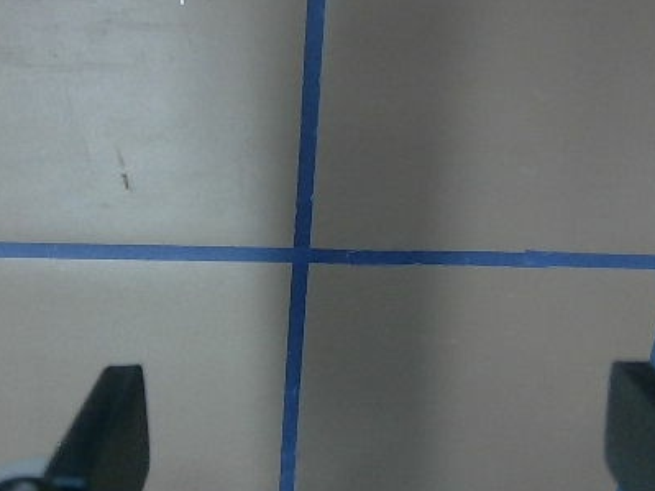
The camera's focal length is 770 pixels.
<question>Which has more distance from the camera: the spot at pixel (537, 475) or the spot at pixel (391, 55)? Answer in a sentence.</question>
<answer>The spot at pixel (537, 475) sits farther back.</answer>
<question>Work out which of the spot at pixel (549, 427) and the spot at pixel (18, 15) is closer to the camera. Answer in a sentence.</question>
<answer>The spot at pixel (18, 15) is the nearer one.</answer>
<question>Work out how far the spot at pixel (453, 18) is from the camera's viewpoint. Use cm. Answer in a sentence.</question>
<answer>It's 41.2 cm away.</answer>
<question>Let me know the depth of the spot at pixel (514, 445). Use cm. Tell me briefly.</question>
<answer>Somewhere near 54.4 cm.</answer>
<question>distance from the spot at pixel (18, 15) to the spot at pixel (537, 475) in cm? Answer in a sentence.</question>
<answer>That's roughly 45.1 cm.</answer>
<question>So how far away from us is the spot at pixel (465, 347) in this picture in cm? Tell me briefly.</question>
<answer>Roughly 50.5 cm from the viewpoint.</answer>
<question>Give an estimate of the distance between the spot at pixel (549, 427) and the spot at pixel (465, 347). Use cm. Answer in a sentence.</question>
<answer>I get 9.3 cm.</answer>
